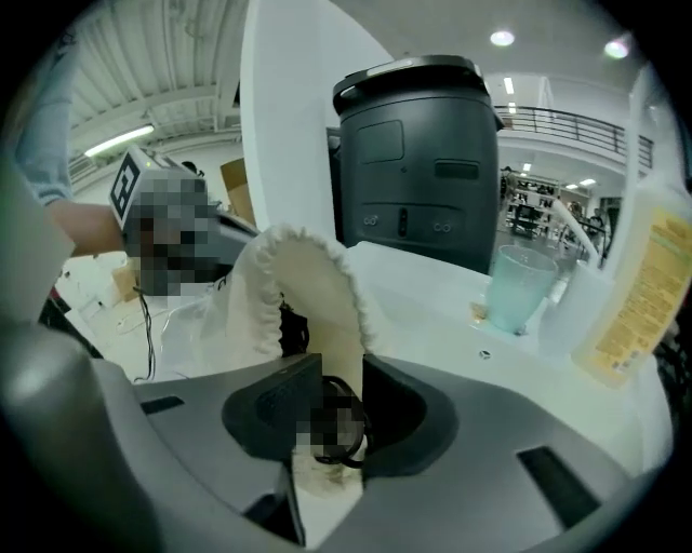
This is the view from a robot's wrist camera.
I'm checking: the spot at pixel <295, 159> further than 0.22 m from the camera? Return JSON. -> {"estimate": true}
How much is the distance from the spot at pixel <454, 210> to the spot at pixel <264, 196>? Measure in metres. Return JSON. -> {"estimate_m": 0.528}
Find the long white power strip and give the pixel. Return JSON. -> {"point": null}
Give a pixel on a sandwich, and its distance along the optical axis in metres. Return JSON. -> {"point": null, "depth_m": null}
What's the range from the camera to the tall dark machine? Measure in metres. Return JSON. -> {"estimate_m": 0.378}
